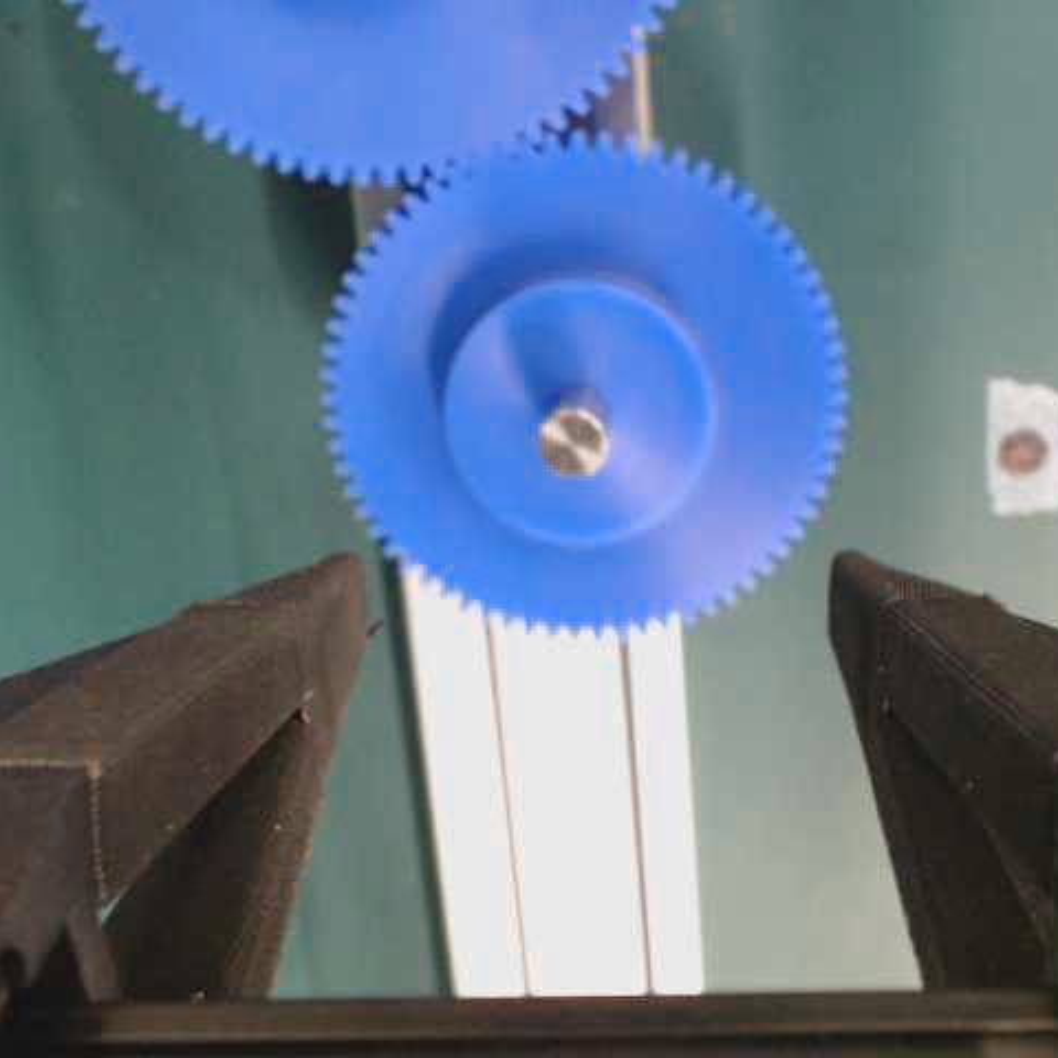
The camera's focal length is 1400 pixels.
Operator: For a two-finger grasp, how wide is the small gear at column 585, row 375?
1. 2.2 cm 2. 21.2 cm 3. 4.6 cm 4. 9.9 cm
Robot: 4
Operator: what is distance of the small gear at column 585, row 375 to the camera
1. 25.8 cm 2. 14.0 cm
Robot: 1
